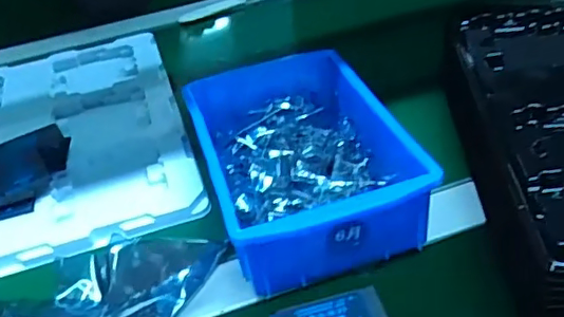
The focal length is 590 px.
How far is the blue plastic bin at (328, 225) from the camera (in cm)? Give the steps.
Edge pixels: (286, 56), (353, 268)
Physical size ~ 16.4 cm
Apparent size = sqrt((353 - 286)**2 + (268 - 56)**2) = 222 px
Distance = focal length * physical size / apparent size = 590 * 16.4 / 222 = 43.6 cm
